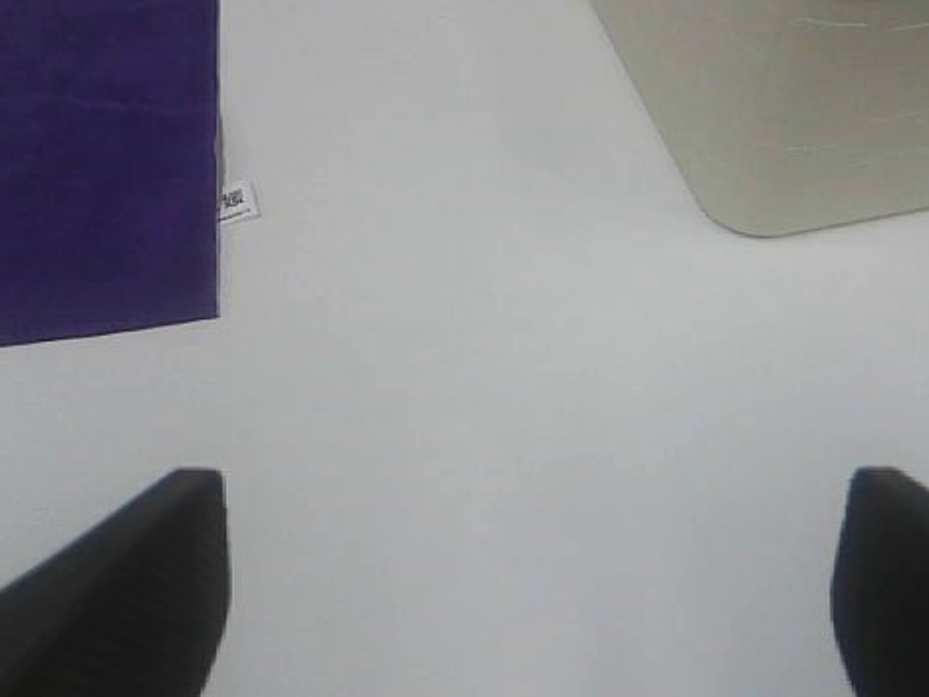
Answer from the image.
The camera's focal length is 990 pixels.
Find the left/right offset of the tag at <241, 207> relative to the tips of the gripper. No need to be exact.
Centering the tool tip on the tag at <241, 207> calls for a sideways translation of 13 cm left.
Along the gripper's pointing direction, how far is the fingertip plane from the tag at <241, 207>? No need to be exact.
The along-axis distance from the fingertips to the tag at <241, 207> works out to 35 cm.
